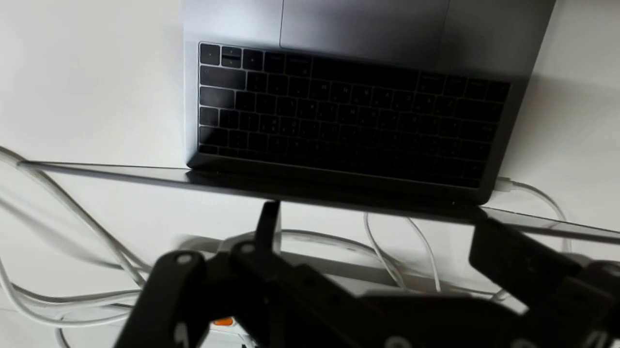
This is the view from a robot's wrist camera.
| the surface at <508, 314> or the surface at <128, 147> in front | surface at <508, 314> |
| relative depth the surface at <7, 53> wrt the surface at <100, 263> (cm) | -7.9 |
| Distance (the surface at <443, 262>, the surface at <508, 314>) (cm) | 32.5 |
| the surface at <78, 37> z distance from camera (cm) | 31.7 |
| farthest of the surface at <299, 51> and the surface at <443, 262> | surface at <443, 262> |
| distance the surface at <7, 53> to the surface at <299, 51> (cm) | 26.7 |
